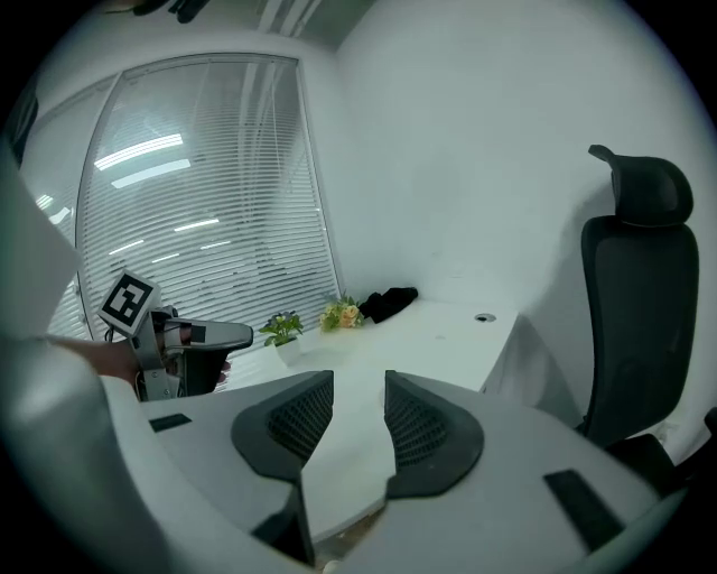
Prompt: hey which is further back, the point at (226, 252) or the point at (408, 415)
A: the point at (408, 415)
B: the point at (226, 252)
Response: B: the point at (226, 252)

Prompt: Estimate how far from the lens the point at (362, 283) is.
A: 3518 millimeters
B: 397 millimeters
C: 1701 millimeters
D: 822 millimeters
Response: D: 822 millimeters

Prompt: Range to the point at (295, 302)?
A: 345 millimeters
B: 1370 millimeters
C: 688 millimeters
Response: C: 688 millimeters

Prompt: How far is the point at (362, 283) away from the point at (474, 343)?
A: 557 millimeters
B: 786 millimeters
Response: A: 557 millimeters

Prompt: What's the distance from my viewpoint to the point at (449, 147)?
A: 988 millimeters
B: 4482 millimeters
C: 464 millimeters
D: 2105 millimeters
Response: C: 464 millimeters

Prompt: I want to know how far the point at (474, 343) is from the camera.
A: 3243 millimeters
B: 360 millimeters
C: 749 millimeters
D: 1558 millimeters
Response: B: 360 millimeters

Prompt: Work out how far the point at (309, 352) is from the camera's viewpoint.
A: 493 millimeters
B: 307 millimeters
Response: A: 493 millimeters

